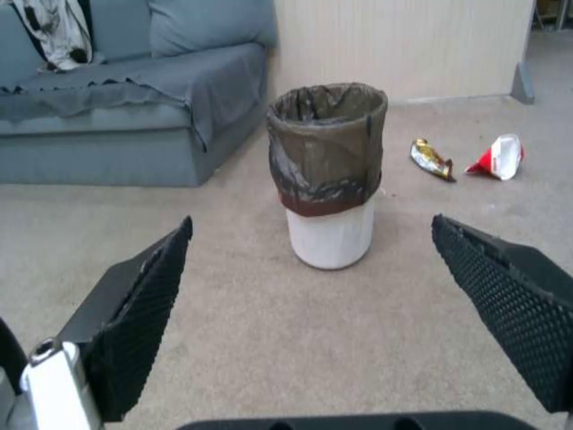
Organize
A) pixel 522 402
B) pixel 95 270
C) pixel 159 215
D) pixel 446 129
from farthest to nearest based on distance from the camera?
pixel 446 129, pixel 159 215, pixel 95 270, pixel 522 402

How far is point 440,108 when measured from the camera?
1.416 metres

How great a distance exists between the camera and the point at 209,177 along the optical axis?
1.123 m

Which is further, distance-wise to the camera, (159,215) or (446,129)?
(446,129)

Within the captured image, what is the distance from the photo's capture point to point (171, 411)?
0.454 m

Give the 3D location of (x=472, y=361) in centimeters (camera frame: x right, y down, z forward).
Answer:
(28.9, 16.4, 44.6)

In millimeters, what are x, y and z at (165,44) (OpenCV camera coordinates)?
(-614, -674, 1502)

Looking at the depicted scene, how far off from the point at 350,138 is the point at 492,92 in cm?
140.5

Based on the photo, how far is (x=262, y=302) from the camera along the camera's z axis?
23.67 inches

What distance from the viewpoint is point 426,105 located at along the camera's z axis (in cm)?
149.5

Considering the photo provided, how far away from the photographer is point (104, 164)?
46.41 inches

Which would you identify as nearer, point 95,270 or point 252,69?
point 95,270

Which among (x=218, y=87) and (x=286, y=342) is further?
(x=218, y=87)

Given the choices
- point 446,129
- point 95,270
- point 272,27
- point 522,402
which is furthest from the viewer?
point 272,27

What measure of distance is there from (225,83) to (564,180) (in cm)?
110.5

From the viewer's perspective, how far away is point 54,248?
2.834ft

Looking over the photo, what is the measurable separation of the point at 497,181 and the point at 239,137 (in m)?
0.985

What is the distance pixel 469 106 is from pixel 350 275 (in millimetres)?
1186

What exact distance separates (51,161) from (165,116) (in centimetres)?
66.6

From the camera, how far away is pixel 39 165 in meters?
1.280

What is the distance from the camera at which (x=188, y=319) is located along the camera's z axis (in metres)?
0.589

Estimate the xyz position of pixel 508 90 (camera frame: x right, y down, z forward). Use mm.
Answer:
(1150, -493, 1478)

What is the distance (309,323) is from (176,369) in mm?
240
